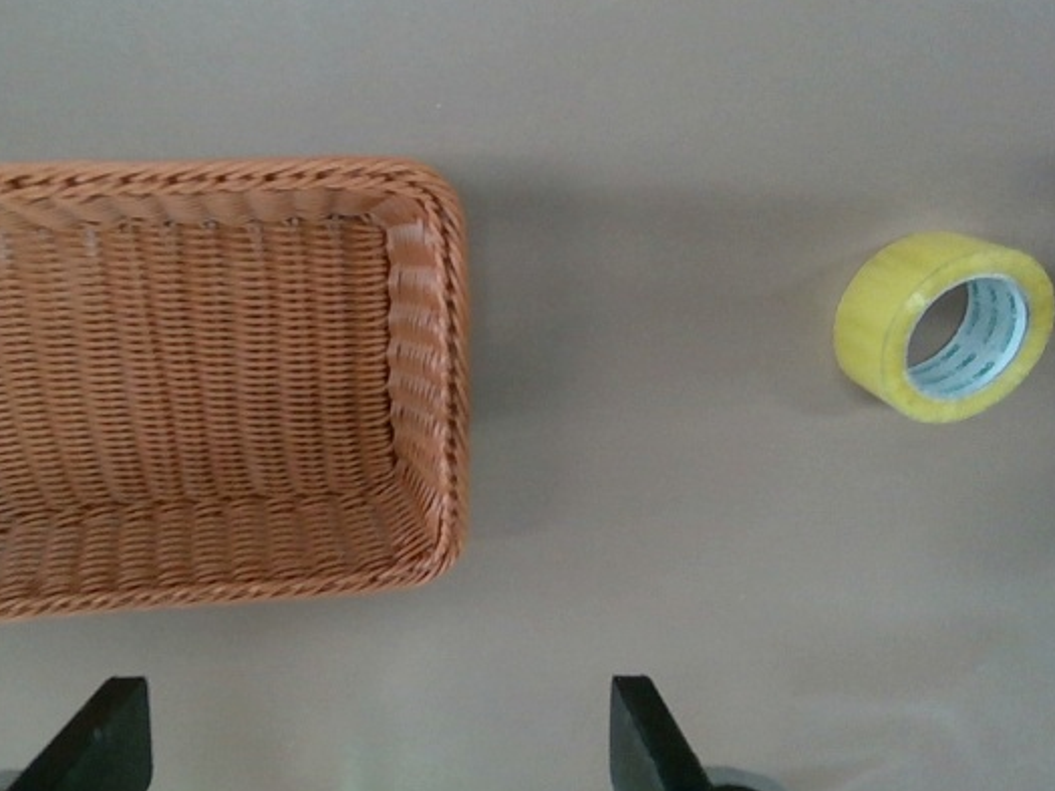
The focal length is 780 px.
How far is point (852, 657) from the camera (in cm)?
60.4
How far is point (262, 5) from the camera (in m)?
0.37
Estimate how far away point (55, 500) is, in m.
0.46
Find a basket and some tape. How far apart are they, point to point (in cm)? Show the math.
Basket: pixel (429, 371), depth: about 42.3 cm
Tape: pixel (878, 321), depth: about 45.5 cm
Difference in the image plane: about 26.5 cm
Depth difference = 45.5 - 42.3 = 3.2 cm
Distance = sqrt(difference in the image plane^2 + depth difference^2) = sqrt(26.5^2 + 3.2^2) = 26.7 cm
